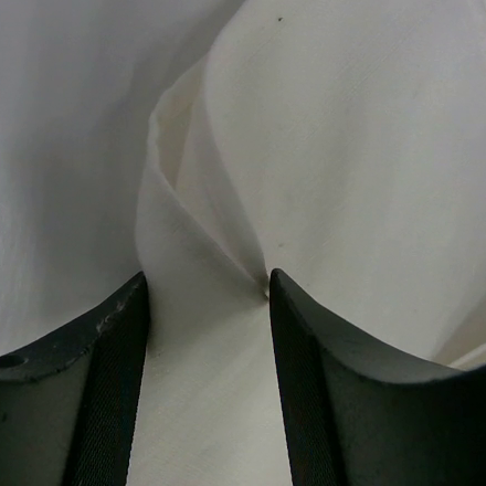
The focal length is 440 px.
how far till the fingertips are even with the cloth at 370,144
In cm, please. No need to be exact.
Answer:
5 cm
Lateral shift needed to align the end effector with the cloth at 370,144? In cm, please. No need to be exact.
Answer:
Right 7 cm
